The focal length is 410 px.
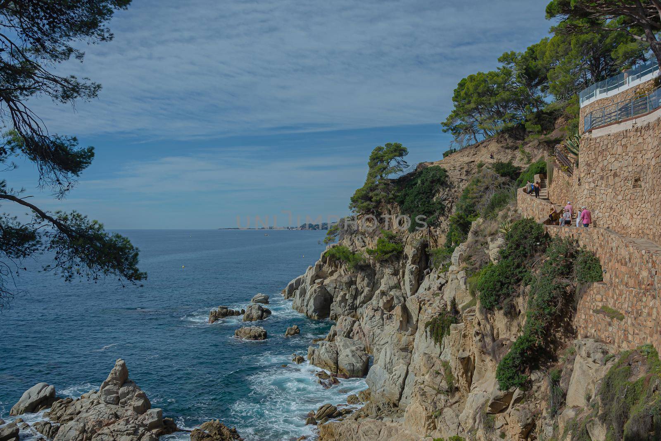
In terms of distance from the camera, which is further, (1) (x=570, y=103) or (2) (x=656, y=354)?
(1) (x=570, y=103)

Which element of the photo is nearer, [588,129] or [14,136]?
[14,136]

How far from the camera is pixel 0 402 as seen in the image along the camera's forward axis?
83.8 ft

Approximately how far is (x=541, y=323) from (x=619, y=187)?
5944 millimetres

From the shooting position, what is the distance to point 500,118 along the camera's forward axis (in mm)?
48219

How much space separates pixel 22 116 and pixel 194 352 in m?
29.5

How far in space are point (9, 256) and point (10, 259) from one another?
0.18m

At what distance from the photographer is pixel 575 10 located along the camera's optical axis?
18172mm

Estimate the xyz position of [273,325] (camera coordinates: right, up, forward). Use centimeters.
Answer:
(-602, -1100, 4322)

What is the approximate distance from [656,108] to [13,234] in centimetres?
1891

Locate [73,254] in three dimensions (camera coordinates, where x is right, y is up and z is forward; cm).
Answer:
(-635, -84, 1016)

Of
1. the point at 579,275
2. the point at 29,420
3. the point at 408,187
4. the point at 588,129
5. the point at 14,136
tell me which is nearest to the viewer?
the point at 14,136

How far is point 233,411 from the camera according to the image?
24.8 m

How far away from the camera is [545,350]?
15227mm

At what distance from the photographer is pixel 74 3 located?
9.87 meters

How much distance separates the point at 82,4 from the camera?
10.1 meters

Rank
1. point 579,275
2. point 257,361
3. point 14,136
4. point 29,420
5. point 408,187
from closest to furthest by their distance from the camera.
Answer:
point 14,136, point 579,275, point 29,420, point 257,361, point 408,187

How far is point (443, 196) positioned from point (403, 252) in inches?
328

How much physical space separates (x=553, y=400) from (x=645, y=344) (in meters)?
3.78

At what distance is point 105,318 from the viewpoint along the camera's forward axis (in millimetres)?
46438

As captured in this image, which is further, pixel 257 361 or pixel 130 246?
pixel 257 361

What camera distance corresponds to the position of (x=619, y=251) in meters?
13.0

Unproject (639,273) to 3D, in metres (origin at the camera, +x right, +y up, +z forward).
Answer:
(8.76, -1.51, 11.65)
